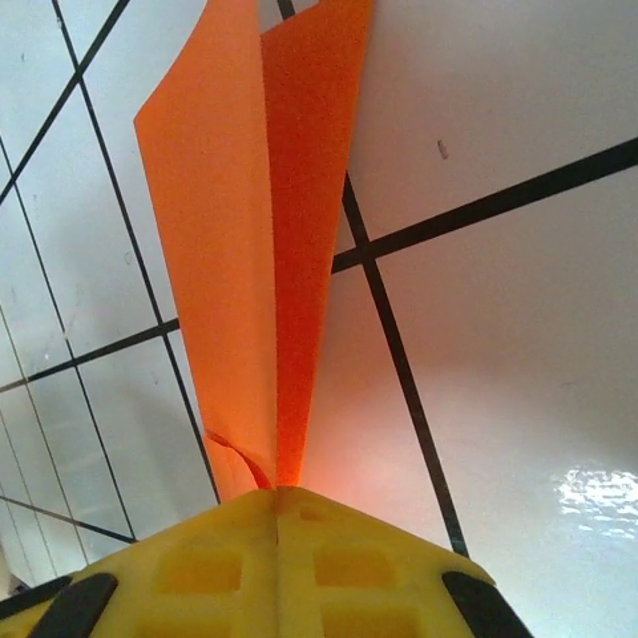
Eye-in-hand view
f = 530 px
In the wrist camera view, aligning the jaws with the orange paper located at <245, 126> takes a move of 0.7 cm to the left and 5.9 cm up.
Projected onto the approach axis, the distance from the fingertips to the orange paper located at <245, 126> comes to 6.4 cm.
